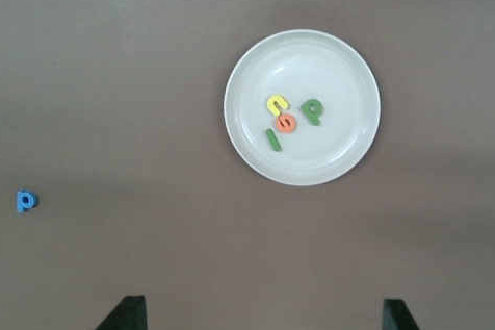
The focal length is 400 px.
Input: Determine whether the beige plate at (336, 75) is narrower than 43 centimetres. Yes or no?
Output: yes
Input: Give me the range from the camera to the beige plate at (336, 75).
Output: 51.7 centimetres
